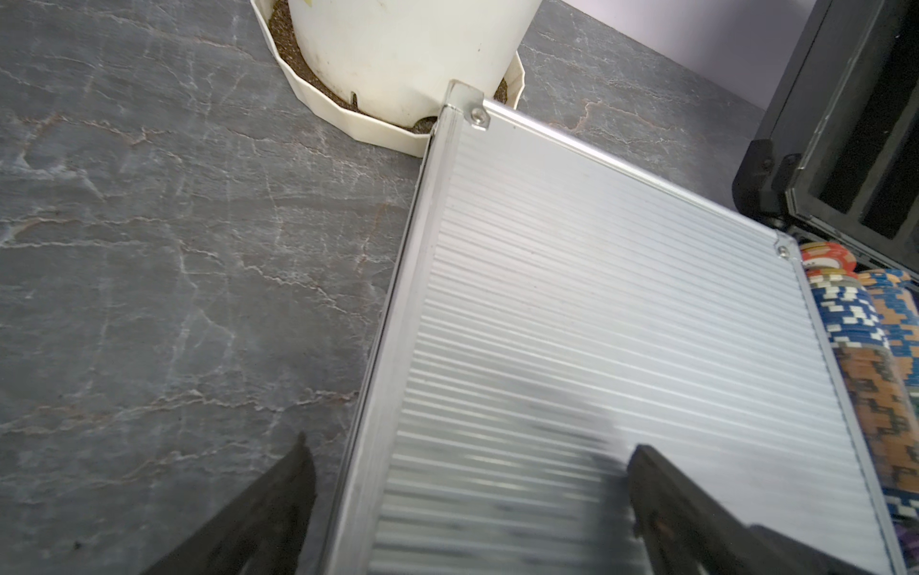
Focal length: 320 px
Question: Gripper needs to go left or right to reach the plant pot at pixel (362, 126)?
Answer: Should be left.

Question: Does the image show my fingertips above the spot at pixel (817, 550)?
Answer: Yes.

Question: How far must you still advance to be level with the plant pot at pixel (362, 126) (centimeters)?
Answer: Something like 12.9 cm.

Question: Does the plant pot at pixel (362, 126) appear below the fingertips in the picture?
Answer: No.

